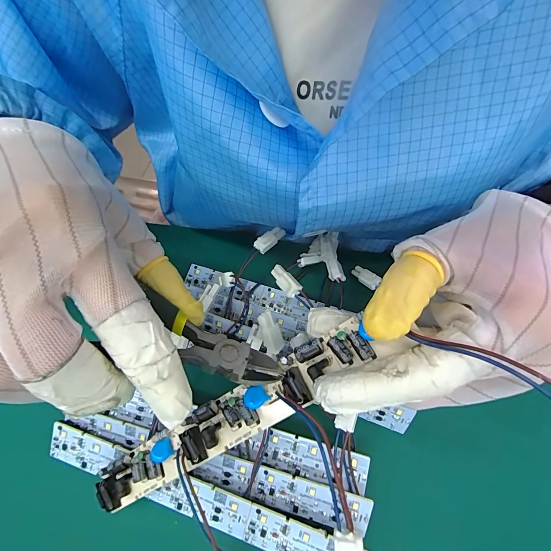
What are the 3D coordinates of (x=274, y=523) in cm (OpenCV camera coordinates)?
(-0.1, 13.2, 16.8)

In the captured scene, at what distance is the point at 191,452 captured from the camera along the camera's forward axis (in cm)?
15.7

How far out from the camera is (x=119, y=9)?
18.7 cm

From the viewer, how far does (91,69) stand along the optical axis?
243mm

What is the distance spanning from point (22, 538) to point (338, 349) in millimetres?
531

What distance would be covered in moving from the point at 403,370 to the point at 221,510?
0.445 ft

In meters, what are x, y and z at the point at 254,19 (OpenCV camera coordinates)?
(-0.010, -0.119, 0.146)

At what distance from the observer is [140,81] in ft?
0.758

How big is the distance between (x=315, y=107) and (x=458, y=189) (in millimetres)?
105

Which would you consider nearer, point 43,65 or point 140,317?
point 140,317

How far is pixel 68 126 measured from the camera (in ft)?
0.586

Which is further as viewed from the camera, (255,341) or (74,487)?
(74,487)

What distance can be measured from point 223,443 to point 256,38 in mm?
197

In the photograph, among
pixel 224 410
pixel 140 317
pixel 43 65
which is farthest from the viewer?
pixel 43 65

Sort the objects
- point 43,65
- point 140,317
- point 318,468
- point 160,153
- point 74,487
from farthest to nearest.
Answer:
point 74,487 > point 160,153 > point 43,65 > point 318,468 > point 140,317

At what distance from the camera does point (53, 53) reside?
0.232 metres

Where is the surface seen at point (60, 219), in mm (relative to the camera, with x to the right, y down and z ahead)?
(-69, -18, 101)

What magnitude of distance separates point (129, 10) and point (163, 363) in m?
0.206

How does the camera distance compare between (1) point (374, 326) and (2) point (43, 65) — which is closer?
(1) point (374, 326)

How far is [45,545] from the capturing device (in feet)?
1.356

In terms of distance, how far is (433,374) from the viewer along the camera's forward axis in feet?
0.362

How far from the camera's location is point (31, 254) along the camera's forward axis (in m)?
0.097

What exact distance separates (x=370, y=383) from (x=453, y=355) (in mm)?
31
